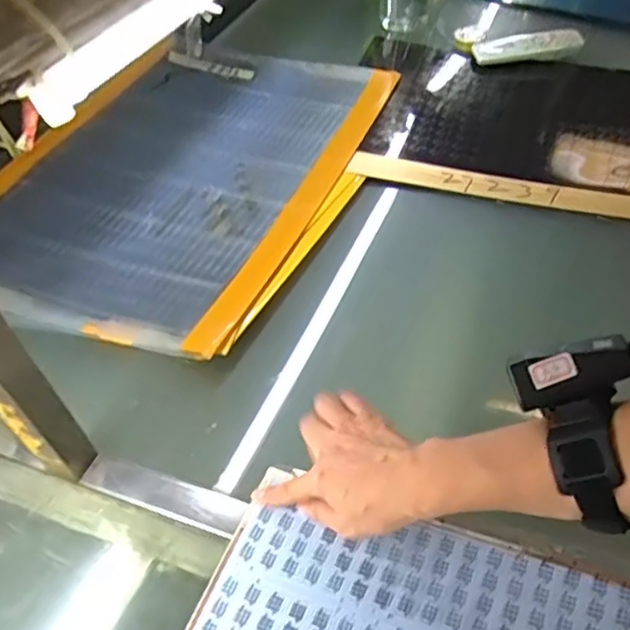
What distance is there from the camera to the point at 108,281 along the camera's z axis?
69.2cm

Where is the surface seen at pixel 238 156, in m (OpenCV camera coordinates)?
(-0.094, -0.199, 0.836)

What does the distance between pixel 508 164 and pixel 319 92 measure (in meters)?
0.29

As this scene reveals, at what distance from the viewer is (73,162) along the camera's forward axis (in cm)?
85.1

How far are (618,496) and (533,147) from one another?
2.246ft

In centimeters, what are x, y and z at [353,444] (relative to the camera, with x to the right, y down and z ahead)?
(2.8, 9.3, 44.5)

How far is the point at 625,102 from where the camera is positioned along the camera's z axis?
0.94 m

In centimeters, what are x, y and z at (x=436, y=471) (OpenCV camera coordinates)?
(7.6, 9.8, 38.6)

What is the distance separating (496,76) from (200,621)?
85.4cm

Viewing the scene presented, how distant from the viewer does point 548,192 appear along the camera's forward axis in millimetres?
753

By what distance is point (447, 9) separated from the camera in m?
1.06

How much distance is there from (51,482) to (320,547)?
0.23 m

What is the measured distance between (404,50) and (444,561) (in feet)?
2.84

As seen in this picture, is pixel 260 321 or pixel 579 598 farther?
pixel 260 321

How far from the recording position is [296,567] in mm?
466

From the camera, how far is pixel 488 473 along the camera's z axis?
368mm

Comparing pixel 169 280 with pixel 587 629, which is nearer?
pixel 587 629

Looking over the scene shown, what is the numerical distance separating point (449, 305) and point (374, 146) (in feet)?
0.76

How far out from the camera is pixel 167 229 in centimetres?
75.0

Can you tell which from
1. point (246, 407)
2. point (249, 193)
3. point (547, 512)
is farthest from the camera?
point (249, 193)

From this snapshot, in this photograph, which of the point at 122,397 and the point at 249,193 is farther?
the point at 249,193

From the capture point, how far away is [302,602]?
44.7 cm

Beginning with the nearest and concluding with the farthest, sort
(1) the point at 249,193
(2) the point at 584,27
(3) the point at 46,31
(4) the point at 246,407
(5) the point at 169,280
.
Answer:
1. (3) the point at 46,31
2. (4) the point at 246,407
3. (5) the point at 169,280
4. (1) the point at 249,193
5. (2) the point at 584,27
